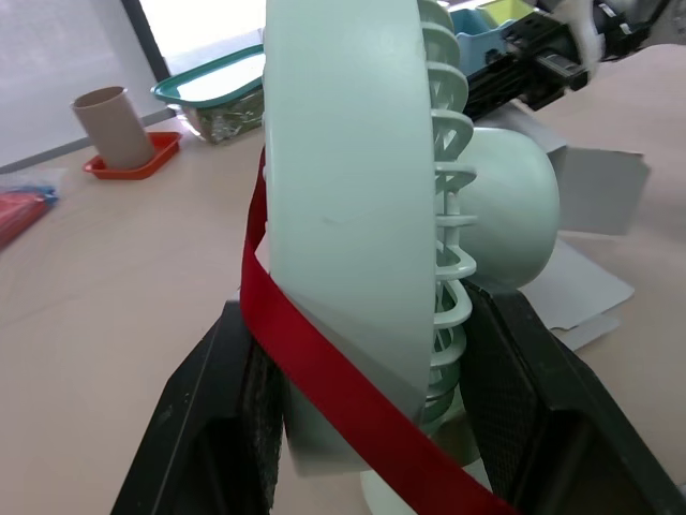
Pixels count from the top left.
- Which is farther away in this picture, the surface at x=45, y=177 or the surface at x=285, y=305?
A: the surface at x=285, y=305
B: the surface at x=45, y=177
- B: the surface at x=45, y=177
- Guess how far the surface at x=576, y=372 is from the lens.
A: 0.28 meters
B: 0.61 meters
C: 0.06 meters
D: 0.13 meters
- C: 0.06 meters
- Estimate how far from the lens the surface at x=428, y=124 is.
A: 0.07 meters
B: 0.03 meters
C: 0.12 meters
D: 0.02 meters
- A: 0.07 meters
